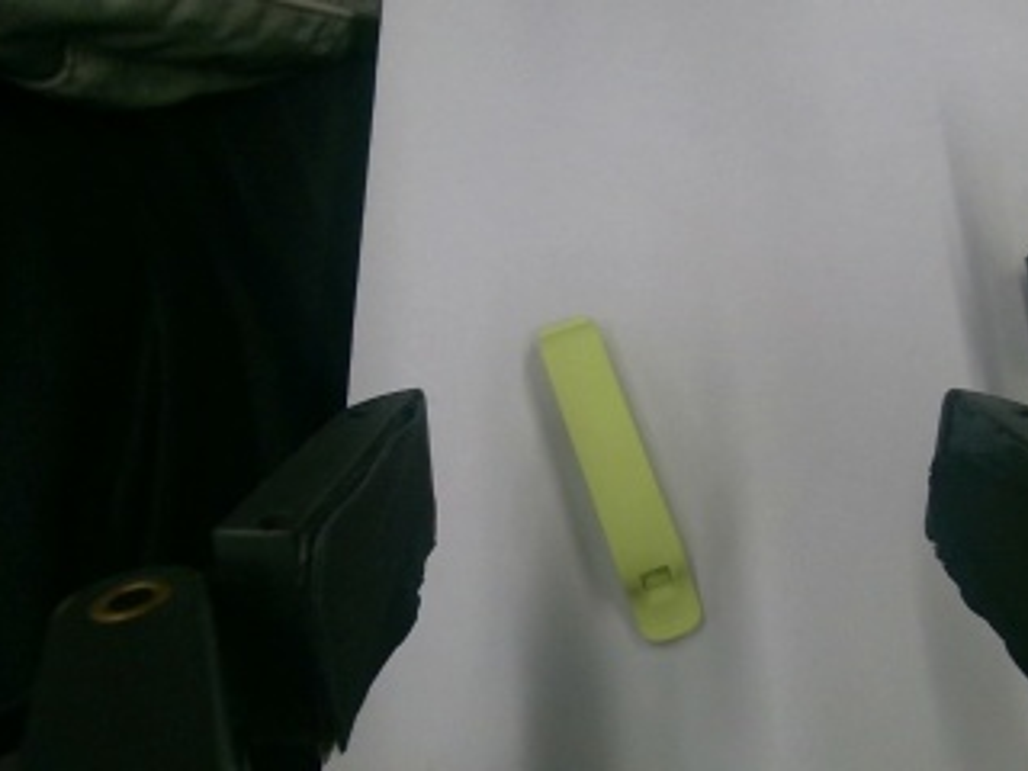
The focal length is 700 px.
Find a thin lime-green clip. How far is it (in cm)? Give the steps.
Position in the image: (647, 550)
Endpoints: (562, 321), (678, 634)
Span in the image = √((678 − 562)² + (634 − 321)²) = 334 px
Real span ≈ 6.8 cm
Depth = focal length × real span / span in the image = 700 × 6.8 / 334 = 14.3 cm
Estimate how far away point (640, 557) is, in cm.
13.8
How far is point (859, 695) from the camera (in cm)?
13.6
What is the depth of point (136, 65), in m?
0.23
